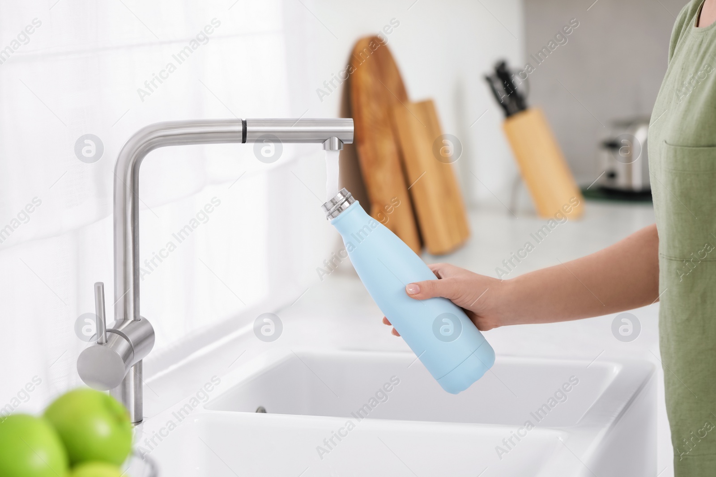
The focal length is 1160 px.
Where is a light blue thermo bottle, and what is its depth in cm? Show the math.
Position in the image: (406, 312)
Opposite edges: (333, 197), (475, 380)
Size in the image = sqrt((475 - 333)^2 + (380 - 197)^2) = 232 px
Real size: about 23.2 cm
Distance = focal length * real size / size in the image = 1160 * 23.2 / 232 = 116.0 cm
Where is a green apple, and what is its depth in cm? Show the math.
Position in the image: (91, 426)
Opposite edges: (55, 400), (129, 453)
Size in the image = sqrt((129 - 55)^2 + (453 - 400)^2) = 91 px
Real size: about 6.4 cm
Distance = focal length * real size / size in the image = 1160 * 6.4 / 91 = 81.6 cm
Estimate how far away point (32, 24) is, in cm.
127.2
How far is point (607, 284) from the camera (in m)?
1.286
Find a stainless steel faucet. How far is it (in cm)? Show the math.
Position in the image: (129, 322)
Opposite edges: (82, 378), (243, 121)
Size in the image = sqrt((243 - 82)^2 + (378 - 121)^2) = 303 px
Real size: about 30.5 cm
Distance = focal length * real size / size in the image = 1160 * 30.5 / 303 = 116.8 cm
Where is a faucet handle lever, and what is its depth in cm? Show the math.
Position in the image: (100, 313)
Opposite edges: (99, 282), (102, 344)
Size in the image = sqrt((102 - 99)^2 + (344 - 282)^2) = 62 px
Real size: about 6.0 cm
Distance = focal length * real size / size in the image = 1160 * 6.0 / 62 = 112.3 cm
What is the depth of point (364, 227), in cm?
114.0
